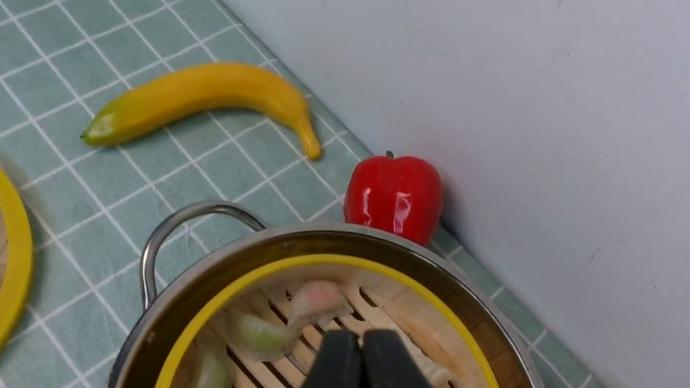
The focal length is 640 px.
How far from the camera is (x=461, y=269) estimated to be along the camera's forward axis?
1.814 feet

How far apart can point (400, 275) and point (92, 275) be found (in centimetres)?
22.2

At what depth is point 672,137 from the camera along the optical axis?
0.375 metres

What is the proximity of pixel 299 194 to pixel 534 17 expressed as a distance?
24.5 cm

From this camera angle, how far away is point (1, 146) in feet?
1.637

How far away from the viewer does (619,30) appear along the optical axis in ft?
1.185

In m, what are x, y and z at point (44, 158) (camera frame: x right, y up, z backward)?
(-0.234, 0.028, -0.504)

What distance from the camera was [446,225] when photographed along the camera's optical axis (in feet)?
1.866

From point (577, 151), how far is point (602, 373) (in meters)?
0.211

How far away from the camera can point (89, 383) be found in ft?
1.392

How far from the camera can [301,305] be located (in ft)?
1.365

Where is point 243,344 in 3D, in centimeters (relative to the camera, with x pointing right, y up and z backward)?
(-6.4, -9.6, -40.6)

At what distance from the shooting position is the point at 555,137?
1.432 feet

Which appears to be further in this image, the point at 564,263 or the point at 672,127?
the point at 564,263

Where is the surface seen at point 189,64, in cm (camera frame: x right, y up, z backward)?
(-14.3, 11.9, -59.6)

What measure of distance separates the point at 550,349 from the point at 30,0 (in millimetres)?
549

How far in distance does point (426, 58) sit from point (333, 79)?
11.6 cm

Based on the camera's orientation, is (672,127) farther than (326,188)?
No

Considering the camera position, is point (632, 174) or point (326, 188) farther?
point (326, 188)

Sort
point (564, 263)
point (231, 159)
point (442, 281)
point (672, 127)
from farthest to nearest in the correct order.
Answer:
point (231, 159) > point (564, 263) > point (442, 281) > point (672, 127)

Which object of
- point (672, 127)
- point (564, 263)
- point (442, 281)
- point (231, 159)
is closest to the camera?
point (672, 127)

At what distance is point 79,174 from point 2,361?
6.02 inches

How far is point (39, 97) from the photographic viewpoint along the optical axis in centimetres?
53.3
